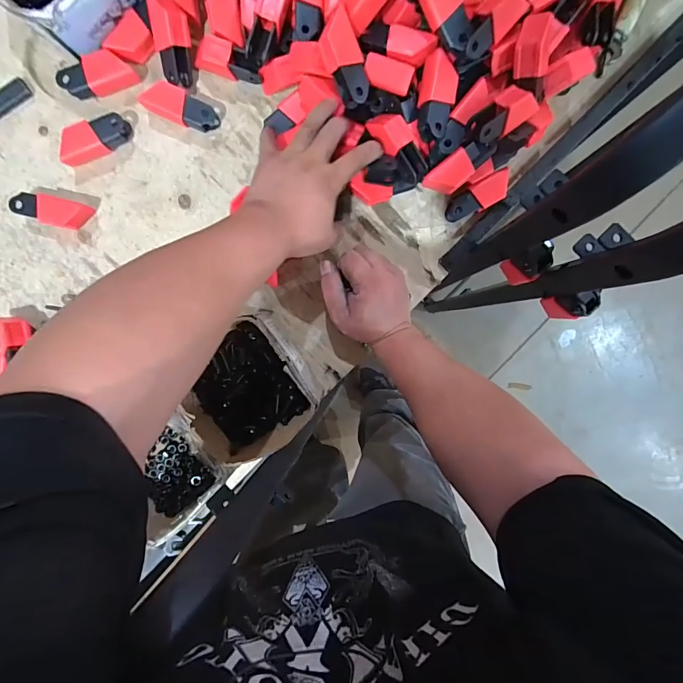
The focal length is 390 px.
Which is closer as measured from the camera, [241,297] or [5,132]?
[241,297]

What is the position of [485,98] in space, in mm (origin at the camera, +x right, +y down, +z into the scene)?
(160, -271, 438)

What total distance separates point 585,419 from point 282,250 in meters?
1.487

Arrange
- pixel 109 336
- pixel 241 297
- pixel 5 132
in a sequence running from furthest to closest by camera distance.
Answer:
1. pixel 5 132
2. pixel 241 297
3. pixel 109 336

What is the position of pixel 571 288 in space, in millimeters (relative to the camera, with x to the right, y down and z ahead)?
(225, -52, 385)

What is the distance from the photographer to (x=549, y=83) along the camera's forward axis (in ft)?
1.495

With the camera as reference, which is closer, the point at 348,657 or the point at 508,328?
the point at 348,657

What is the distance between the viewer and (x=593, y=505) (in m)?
0.285

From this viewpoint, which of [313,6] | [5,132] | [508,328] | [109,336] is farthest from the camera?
[508,328]

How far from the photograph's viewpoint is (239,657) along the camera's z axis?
0.744 ft

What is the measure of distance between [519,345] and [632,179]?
118.2cm

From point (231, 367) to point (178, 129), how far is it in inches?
12.02

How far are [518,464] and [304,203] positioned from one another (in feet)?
1.018

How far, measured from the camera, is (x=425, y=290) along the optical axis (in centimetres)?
51.9

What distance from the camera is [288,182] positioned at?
39.3 cm

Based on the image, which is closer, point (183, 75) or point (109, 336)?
point (109, 336)

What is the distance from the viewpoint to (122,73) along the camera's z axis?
1.516 feet

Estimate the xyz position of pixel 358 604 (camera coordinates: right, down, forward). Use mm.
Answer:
(13, 202, 302)

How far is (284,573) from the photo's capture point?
0.356 m

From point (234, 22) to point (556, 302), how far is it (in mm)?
482

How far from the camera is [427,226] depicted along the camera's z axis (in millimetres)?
511

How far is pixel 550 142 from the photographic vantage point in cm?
50.7
